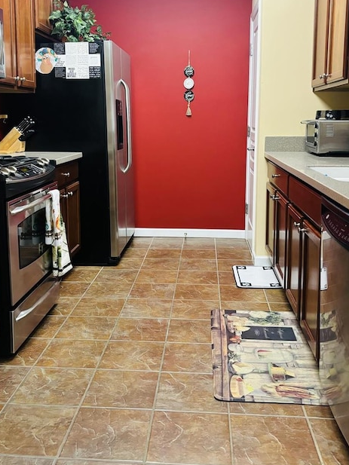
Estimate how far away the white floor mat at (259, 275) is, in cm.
319.4
